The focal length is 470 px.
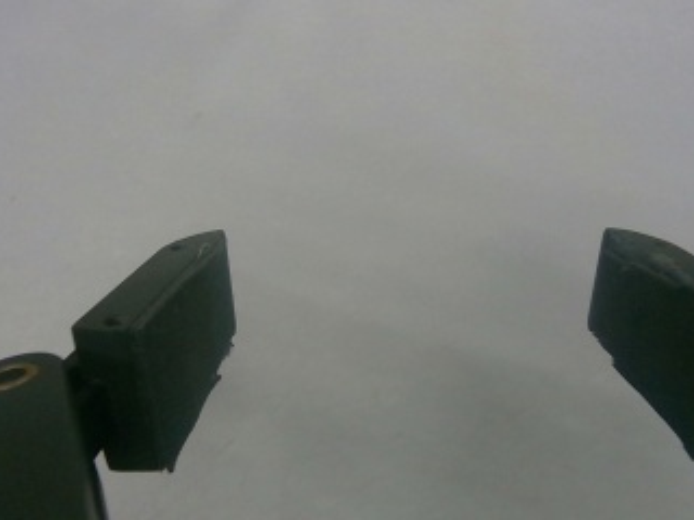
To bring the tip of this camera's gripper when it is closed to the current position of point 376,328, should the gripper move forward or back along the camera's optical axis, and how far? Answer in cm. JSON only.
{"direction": "forward", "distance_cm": 2.3}

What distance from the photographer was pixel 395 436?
12.0 centimetres

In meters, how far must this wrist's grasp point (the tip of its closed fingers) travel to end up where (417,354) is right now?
0.03

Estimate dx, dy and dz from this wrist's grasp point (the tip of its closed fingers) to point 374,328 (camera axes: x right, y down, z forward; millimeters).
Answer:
(-9, 13, 23)

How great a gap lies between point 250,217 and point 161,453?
0.09 m

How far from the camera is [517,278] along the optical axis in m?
0.14

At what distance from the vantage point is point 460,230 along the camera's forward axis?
149 millimetres

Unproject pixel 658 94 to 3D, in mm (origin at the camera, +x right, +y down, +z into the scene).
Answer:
(124, -66, 179)

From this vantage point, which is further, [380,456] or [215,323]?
[380,456]

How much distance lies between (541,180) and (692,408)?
102mm

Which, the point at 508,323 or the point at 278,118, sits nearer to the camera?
the point at 508,323

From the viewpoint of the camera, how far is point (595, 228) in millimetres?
149

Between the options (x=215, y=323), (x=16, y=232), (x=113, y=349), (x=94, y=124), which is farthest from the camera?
(x=94, y=124)

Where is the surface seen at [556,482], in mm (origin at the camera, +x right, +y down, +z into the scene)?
(52, 55, 113)

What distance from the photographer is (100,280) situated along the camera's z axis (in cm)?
14.3

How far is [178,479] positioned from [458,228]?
10.5 centimetres

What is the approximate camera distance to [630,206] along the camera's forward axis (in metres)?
0.15

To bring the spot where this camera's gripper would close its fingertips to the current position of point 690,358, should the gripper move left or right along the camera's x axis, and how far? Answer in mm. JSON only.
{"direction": "right", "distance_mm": 38}

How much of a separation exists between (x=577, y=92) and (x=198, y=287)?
0.545 feet

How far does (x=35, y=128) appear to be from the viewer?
173 millimetres

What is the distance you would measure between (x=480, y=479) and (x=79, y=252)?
132 mm

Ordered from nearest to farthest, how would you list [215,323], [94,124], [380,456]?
[215,323] → [380,456] → [94,124]

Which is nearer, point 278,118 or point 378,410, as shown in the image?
point 378,410

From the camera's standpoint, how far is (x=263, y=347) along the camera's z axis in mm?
132

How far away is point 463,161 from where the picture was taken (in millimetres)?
163

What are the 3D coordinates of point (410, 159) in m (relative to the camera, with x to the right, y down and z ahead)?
(0.023, -0.035, 0.164)
